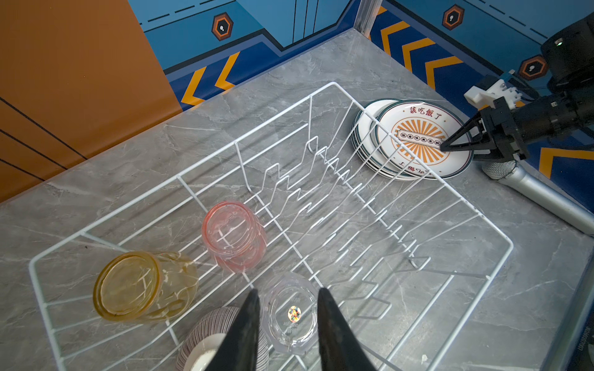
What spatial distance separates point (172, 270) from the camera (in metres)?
0.242

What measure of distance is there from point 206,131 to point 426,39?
610 millimetres

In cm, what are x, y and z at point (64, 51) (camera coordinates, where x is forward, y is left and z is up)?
(28.9, 31.3, 17.0)

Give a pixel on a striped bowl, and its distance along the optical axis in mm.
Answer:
[203,333], 242 mm

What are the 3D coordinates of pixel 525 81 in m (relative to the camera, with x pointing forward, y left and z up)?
(0.452, -0.514, 0.204)

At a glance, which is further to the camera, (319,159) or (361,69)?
(361,69)

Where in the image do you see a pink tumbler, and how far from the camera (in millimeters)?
(235, 234), 241 millimeters

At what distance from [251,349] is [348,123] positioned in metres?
0.466

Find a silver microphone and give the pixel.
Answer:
(539,189)

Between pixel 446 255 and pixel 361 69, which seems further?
pixel 361 69

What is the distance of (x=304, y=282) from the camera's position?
229mm

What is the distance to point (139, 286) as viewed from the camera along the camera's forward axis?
0.215 m

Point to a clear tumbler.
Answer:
(289,313)

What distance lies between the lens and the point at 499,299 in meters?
0.343

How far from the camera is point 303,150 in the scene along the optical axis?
43.3 centimetres

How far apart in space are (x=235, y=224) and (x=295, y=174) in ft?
0.620

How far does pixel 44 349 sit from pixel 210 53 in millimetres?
505

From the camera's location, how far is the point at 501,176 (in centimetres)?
41.2

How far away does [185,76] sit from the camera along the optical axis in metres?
0.425

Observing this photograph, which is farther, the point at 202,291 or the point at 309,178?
the point at 309,178

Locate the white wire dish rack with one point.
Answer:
[507,246]

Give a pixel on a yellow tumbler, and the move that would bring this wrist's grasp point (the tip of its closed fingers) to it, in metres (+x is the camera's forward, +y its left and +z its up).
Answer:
[138, 285], offset (0.121, 0.156, -0.050)

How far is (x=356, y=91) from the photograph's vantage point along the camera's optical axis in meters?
0.515
